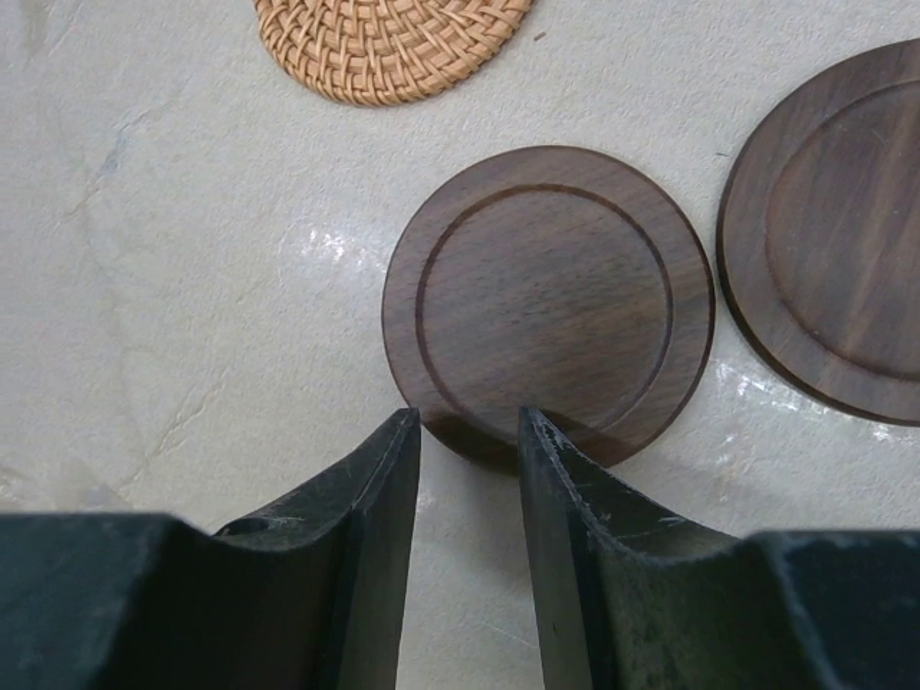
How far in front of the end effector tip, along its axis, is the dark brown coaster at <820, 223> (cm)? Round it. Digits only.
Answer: 3
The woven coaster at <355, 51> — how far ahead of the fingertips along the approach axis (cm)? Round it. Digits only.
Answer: 10
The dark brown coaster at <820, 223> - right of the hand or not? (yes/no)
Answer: yes
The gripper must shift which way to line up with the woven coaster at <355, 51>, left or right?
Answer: left
